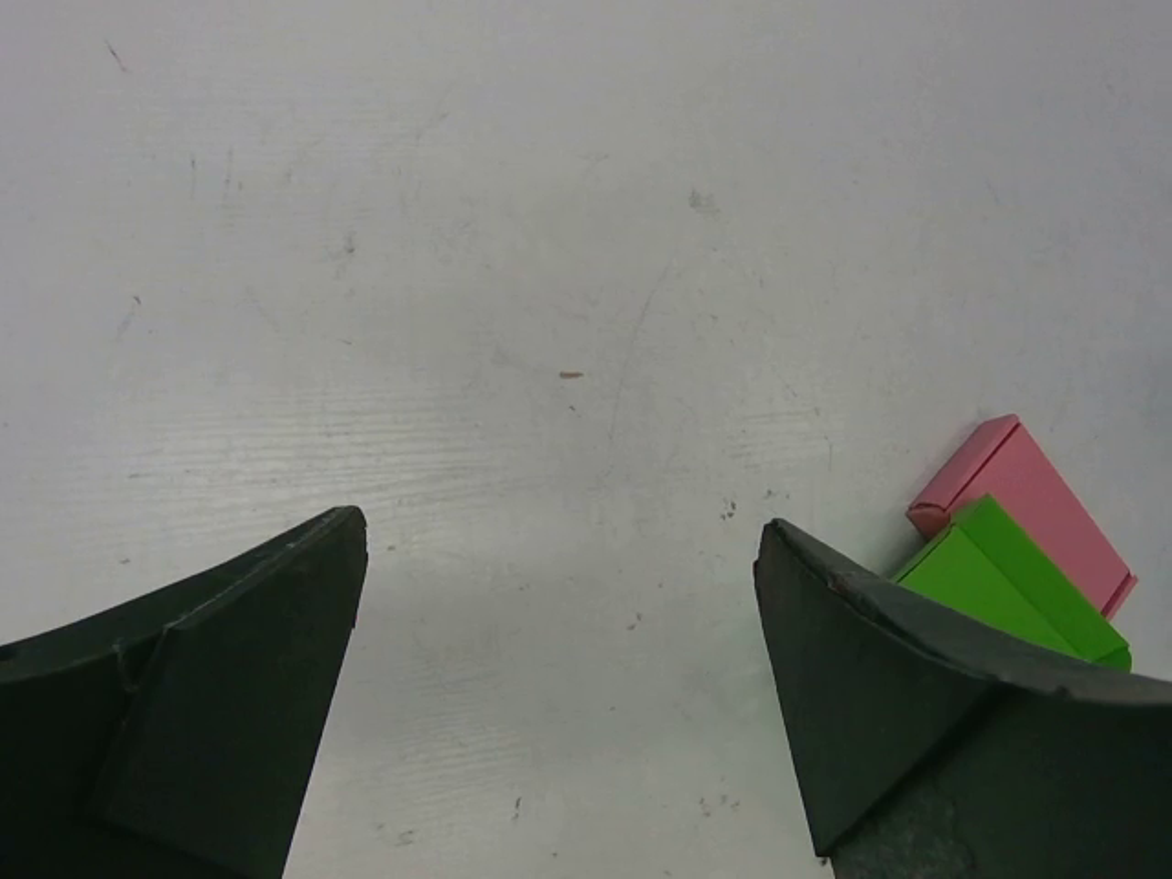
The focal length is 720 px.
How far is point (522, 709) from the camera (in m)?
0.34
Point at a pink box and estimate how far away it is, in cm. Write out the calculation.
Pixel: (998, 462)
Endpoints: (950, 458), (1117, 607)
Apparent size = sqrt((1117 - 950)^2 + (607 - 458)^2) = 224 px
Physical size ≈ 13.5 cm
Depth = focal length * physical size / apparent size = 720 * 13.5 / 224 = 43.4 cm
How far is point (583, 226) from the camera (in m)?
0.39
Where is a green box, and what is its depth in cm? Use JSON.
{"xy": [982, 566], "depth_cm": 39.4}
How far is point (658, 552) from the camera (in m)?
0.38
